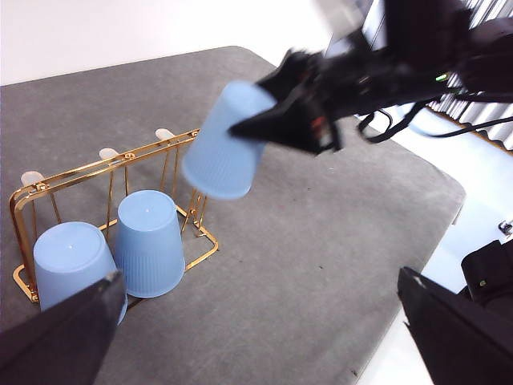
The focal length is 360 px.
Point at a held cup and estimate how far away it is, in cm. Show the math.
Position in the image: (224, 144)
Opposite edges: (205, 195), (259, 87)
Span in the image = sqrt((259 - 205)**2 + (195 - 87)**2) = 121 px
Physical span ~ 11.9 cm
Depth = focal length * physical span / span in the image = 360 * 11.9 / 121 = 35.4 cm
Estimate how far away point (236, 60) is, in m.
1.087
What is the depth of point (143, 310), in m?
0.452
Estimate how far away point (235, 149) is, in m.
0.344
